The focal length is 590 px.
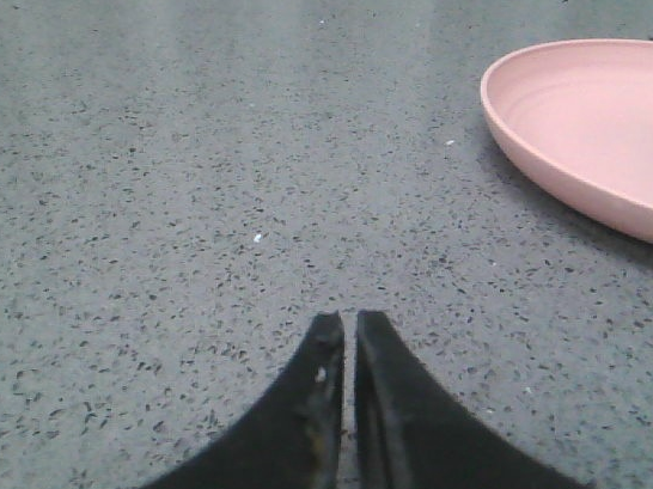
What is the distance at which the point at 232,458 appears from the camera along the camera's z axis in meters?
0.065

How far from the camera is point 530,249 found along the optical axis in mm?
216

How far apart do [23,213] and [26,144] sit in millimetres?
57

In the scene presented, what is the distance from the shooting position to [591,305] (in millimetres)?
193

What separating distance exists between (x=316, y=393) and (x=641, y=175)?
9.14 inches

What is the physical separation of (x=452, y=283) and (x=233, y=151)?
12.3 cm

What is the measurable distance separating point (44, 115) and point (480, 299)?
226 mm

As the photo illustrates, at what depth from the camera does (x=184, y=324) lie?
7.19 inches

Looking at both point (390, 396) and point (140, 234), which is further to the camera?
point (140, 234)

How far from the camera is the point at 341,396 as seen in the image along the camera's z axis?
0.090 metres

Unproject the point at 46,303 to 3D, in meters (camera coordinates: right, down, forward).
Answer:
(-0.086, 0.018, 0.188)

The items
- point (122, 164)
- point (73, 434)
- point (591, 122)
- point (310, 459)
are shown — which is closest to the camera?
point (310, 459)

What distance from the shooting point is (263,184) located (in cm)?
24.7

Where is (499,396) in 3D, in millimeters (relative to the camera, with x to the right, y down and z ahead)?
(48, 42, 164)

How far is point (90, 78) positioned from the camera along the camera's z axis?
12.97 inches

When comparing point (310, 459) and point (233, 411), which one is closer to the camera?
point (310, 459)

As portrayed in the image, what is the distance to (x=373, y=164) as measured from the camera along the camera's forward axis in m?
0.263

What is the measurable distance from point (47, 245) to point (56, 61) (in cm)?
18.3

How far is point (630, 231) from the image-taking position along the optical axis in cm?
20.5

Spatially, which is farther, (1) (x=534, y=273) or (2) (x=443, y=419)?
(1) (x=534, y=273)

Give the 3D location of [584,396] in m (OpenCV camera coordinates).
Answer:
(0.072, 0.042, 0.165)

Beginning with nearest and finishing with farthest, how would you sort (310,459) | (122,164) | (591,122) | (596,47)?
(310,459) < (122,164) < (591,122) < (596,47)

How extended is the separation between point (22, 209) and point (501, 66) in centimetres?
22.5
